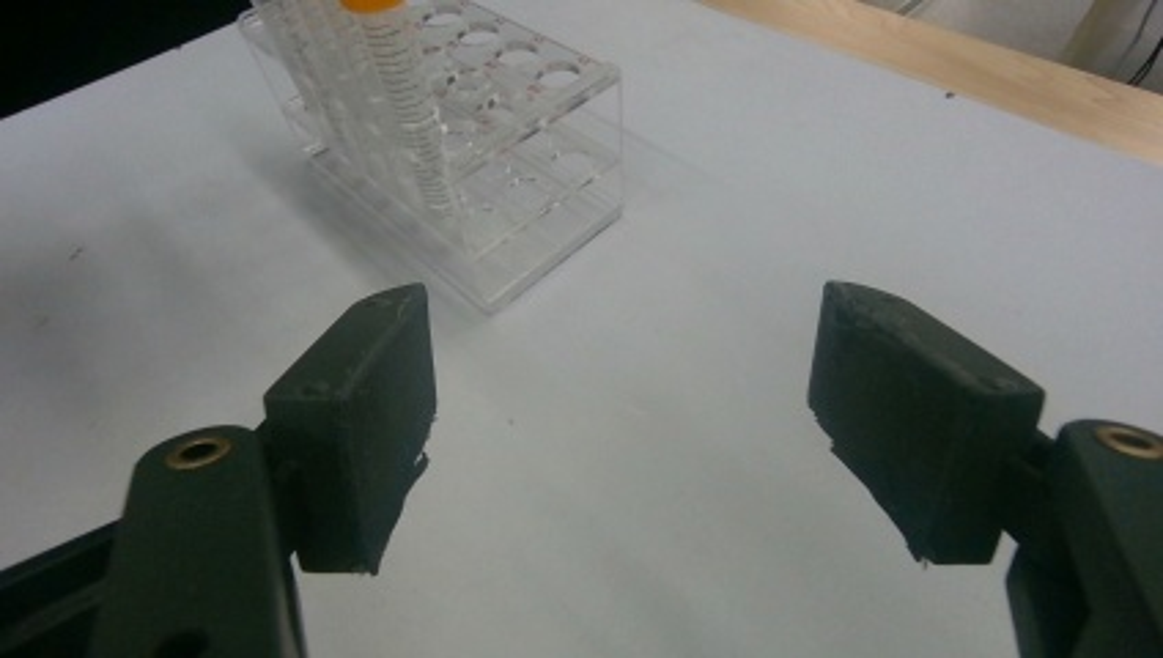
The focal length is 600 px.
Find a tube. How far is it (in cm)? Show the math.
Position in the image: (399, 94)
Opposite edges: (392, 111), (432, 94)
Apparent size = sqrt((432 - 392)^2 + (111 - 94)^2) = 43 px
Actual size: about 1.5 cm
Distance = focal length * actual size / apparent size = 600 * 1.5 / 43 = 20.9 cm
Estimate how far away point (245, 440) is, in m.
0.069
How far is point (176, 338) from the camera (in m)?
0.246
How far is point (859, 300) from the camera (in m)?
0.091
